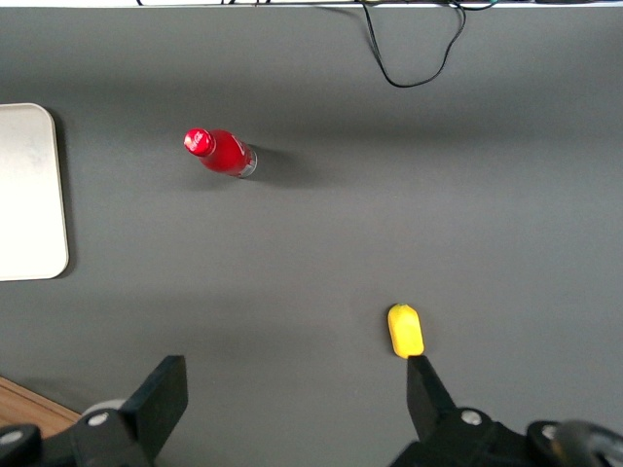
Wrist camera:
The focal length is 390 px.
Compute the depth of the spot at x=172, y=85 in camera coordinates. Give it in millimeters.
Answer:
589 mm
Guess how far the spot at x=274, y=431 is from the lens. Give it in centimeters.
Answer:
64.1 cm
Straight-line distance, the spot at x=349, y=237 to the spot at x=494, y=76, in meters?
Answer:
0.326 m
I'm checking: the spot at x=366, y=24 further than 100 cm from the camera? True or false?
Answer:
False
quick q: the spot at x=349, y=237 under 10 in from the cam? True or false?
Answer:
False
